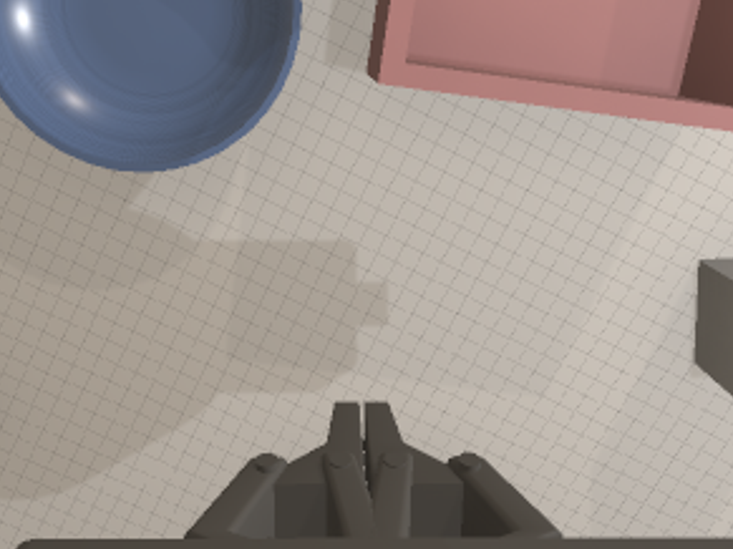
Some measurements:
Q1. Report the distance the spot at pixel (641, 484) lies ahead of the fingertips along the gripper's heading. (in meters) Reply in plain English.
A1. Approx. 0.131 meters.

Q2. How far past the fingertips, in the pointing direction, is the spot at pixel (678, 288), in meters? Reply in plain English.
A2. I'd say 0.135 meters.

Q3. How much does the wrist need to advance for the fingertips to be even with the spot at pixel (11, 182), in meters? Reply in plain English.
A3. 0.135 meters from the fingertips.

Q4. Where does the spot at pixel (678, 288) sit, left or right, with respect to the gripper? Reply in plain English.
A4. Hmm, right.

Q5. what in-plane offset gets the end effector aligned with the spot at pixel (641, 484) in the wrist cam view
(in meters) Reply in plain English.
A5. That's 0.136 meters right and 0.116 meters down.

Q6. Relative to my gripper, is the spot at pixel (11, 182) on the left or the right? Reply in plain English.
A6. Left, judging by the image.

